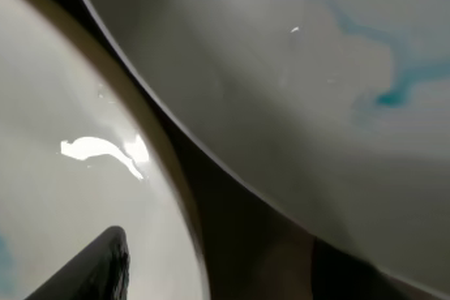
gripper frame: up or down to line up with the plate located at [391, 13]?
up

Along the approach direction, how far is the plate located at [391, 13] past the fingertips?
1.3 centimetres

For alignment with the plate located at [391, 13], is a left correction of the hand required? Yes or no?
no

